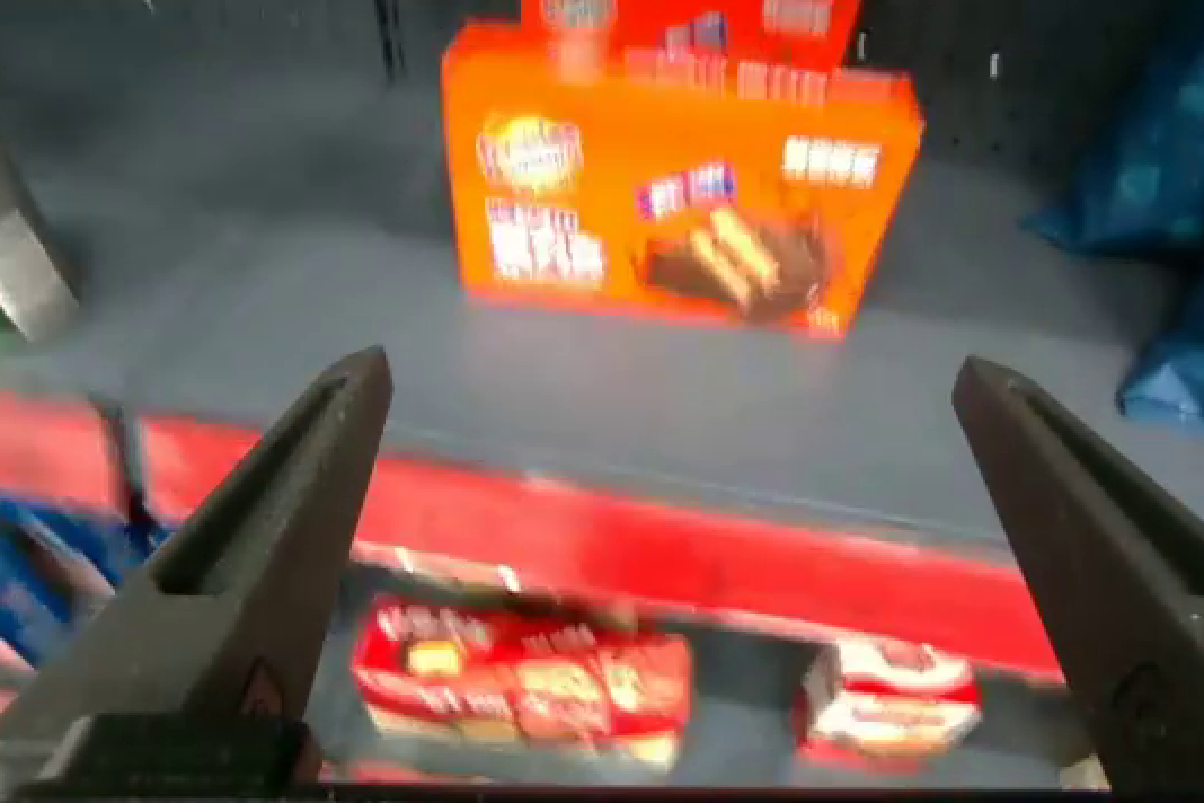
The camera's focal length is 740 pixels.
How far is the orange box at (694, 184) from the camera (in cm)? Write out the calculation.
Actual size: about 17.5 cm
Edges: (447, 154), (892, 209)
Size in pixels = sqrt((892 - 447)^2 + (209 - 154)^2) = 448 px
Distance from the camera = focal length * actual size / size in pixels = 740 * 17.5 / 448 = 28.9 cm
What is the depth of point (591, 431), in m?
0.284
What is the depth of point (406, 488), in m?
0.273
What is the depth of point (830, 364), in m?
0.323
